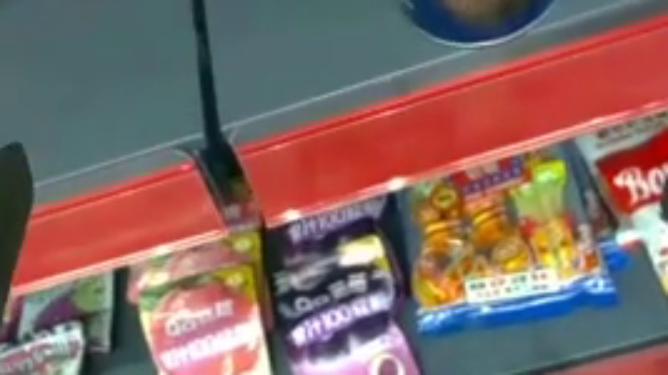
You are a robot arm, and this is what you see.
Operator: Assess if the surface at (451, 241) is at a larger distance from the camera than the surface at (198, 16). Reply YES or NO.
Robot: YES
Operator: Please report the distance between the lens and the surface at (651, 226).
Robot: 0.683 m
Operator: how far away is the surface at (389, 88) from the camera in this shot
Robot: 0.340 m
Operator: How far apart are the surface at (651, 226) and the surface at (444, 11) in real space, point to point?
Robot: 0.430 m
Operator: From the camera's point of view, is the surface at (51, 221) or the surface at (211, 346) farther away?
Robot: The surface at (211, 346)
Operator: Looking at this photo, what's the depth of the surface at (444, 11)?
Robot: 0.325 m
Operator: What is the distance between the surface at (451, 241) and the surface at (51, 221), measured point to point?
Robot: 0.419 m
Operator: How much is the distance from the surface at (198, 16) to the surface at (389, 88)?
Robot: 0.119 m
